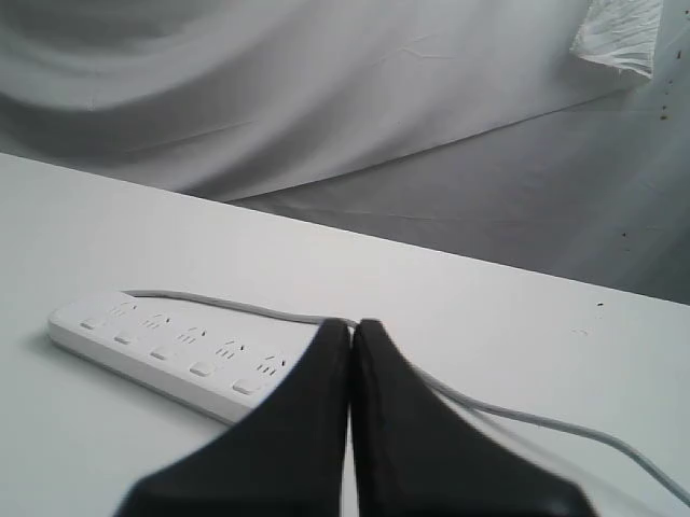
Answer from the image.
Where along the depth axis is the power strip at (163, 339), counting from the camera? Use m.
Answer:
0.452
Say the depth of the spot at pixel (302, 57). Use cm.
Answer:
121.7
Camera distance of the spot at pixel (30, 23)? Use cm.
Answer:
144.0
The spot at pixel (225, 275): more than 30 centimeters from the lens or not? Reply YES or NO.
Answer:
YES
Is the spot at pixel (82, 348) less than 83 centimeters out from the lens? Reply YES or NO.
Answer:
YES
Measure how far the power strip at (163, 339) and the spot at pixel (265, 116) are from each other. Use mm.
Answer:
935
